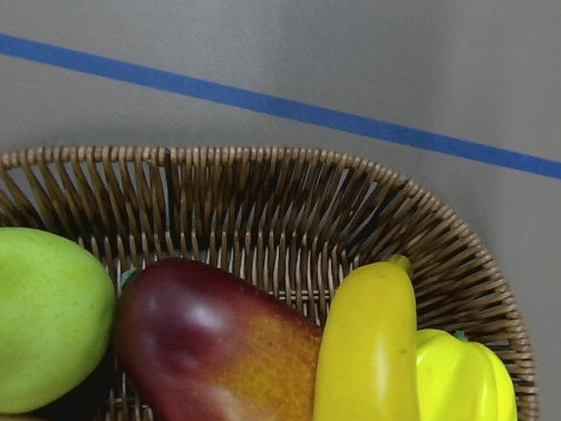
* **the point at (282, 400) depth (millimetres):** 184
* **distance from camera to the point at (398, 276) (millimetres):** 190
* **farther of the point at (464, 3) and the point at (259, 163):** point at (464, 3)
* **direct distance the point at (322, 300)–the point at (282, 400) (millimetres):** 74
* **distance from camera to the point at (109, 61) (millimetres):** 256
